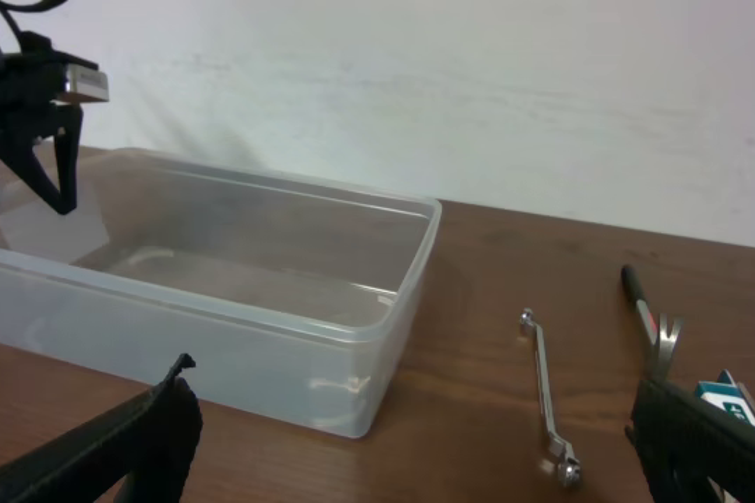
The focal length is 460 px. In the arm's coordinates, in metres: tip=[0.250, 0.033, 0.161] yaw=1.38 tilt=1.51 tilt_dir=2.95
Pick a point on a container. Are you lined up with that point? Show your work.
Container: at (249, 270)
Going straight down, the gripper lands: below the image
Gap right in the image ≈ -0.152 m
Gap up in the image ≈ 0.313 m
Image right, in the arm's axes = (cos(yaw), sin(yaw)) = (cos(1.38), sin(1.38)) = (0.190, 0.982)
Image up, in the arm's axes = (-sin(yaw), cos(yaw)) = (-0.982, 0.190)
Move = gap right × image right + gap up × image up = -0.152 × (0.190, 0.982) + 0.313 × (-0.982, 0.190) = (-0.336, -0.090) m
Goal = tip + move = (0.250, 0.033) + (-0.336, -0.090) = (-0.086, -0.057) m
Distance to move = √((-0.336)² + (-0.090)²) = 0.348 m
Lined up (within 0.02 m)? 0.348 ≥ 0.02, so no
